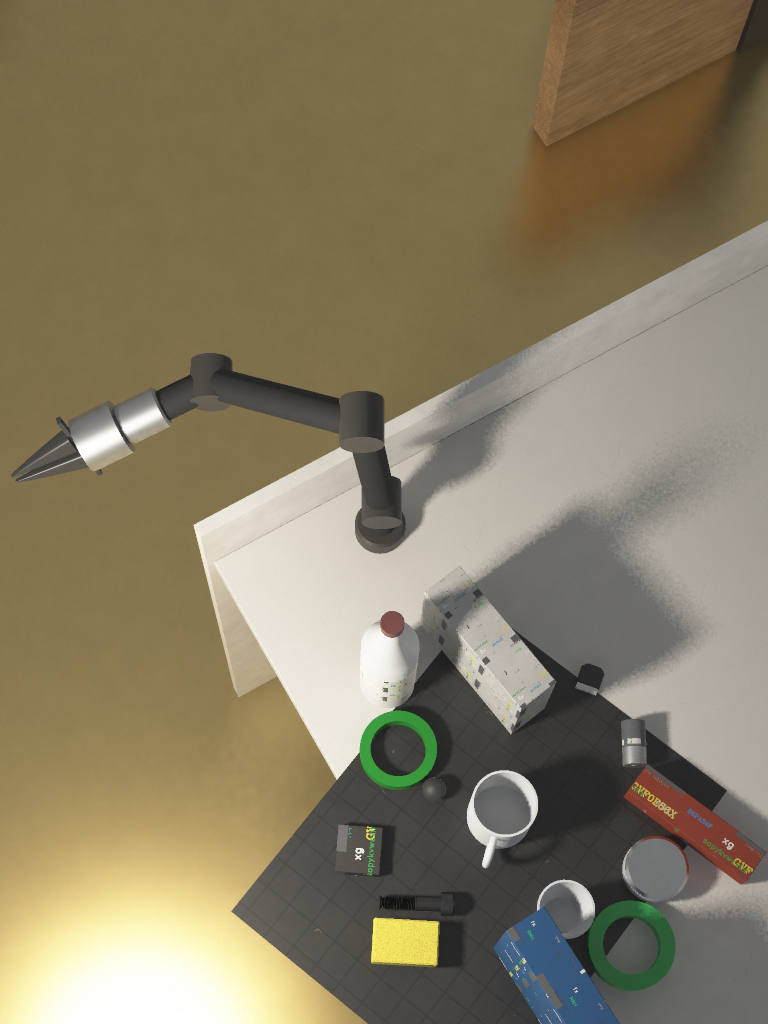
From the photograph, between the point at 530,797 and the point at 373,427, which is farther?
the point at 530,797

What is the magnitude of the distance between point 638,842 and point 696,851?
0.290 feet

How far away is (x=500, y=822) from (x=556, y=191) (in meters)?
1.645

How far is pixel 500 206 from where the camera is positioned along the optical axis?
12.068ft

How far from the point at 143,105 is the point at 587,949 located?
6.861 feet

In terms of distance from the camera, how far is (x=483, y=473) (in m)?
2.626

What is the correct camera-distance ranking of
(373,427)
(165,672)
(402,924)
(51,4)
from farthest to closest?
(51,4) > (165,672) > (402,924) > (373,427)

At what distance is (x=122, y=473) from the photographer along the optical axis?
347.4cm

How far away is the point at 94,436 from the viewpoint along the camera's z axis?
2338 mm

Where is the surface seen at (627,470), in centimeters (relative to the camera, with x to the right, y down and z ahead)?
(35.2, -6.0, 263.2)

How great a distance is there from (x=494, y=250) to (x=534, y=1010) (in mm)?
1738

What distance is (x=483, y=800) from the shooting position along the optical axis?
2466 millimetres

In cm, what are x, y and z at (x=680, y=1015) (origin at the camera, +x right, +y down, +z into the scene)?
(38.8, 65.9, 238.3)

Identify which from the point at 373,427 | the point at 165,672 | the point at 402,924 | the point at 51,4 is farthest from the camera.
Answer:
the point at 51,4

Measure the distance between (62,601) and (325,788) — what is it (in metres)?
0.604

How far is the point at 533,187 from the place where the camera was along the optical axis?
145.44 inches

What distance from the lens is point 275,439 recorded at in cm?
350.3

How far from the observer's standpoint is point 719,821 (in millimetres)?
2426

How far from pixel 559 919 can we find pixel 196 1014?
979 mm

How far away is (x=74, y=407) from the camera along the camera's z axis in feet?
11.538

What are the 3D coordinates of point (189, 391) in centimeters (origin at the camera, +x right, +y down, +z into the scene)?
(-25.1, -15.5, 234.8)

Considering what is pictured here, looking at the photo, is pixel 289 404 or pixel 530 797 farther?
pixel 530 797

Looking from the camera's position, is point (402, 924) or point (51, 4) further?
point (51, 4)
